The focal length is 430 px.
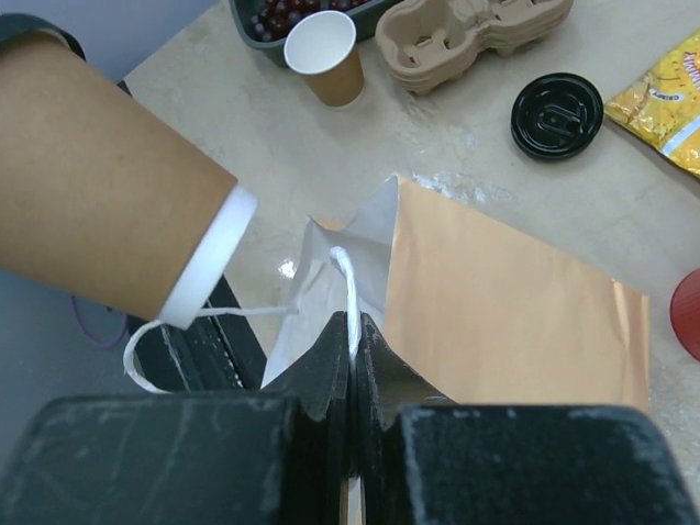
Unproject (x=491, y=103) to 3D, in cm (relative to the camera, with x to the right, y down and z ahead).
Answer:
(16.9, -19.0, 51.4)

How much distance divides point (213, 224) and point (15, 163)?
56 mm

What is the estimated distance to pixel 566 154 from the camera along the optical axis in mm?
447

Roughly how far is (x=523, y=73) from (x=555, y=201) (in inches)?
6.70

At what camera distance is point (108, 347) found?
57.8 centimetres

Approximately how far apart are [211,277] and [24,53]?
0.084 meters

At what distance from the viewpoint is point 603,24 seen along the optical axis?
19.64 inches

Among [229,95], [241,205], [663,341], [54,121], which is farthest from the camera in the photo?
[229,95]

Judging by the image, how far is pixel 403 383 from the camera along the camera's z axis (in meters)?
0.083

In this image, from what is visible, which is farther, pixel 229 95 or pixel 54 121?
pixel 229 95

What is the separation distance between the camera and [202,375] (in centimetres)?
52.6

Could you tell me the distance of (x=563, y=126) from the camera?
1.505ft

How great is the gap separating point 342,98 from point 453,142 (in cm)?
15.4

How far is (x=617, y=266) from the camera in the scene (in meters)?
0.423

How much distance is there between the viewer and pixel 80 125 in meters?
0.132

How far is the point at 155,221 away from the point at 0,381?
0.671m

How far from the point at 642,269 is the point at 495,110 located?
0.787 ft

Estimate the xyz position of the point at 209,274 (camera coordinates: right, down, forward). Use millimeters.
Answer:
(-48, 4, 149)

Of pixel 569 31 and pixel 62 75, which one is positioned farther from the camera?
pixel 569 31

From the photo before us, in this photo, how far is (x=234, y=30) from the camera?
0.686 m

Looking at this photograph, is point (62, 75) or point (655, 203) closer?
point (62, 75)

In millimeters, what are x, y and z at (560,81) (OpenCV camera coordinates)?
(222, -190, 448)

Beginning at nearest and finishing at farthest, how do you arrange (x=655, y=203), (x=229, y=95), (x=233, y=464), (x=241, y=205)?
(x=233, y=464) < (x=241, y=205) < (x=655, y=203) < (x=229, y=95)
